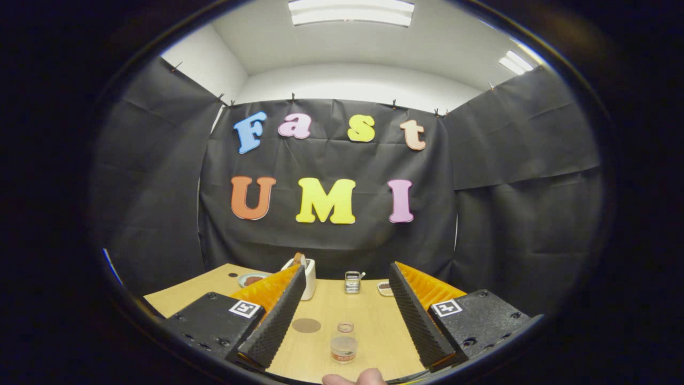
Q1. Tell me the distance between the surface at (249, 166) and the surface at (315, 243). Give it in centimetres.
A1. 76.4 centimetres

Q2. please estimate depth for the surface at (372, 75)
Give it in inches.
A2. 54.6 inches

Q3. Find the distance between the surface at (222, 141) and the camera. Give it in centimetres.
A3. 111.1 centimetres

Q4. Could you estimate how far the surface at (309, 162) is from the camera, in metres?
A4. 1.086 metres

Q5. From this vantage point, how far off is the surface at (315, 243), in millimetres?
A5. 953 millimetres

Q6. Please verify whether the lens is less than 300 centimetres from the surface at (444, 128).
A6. Yes

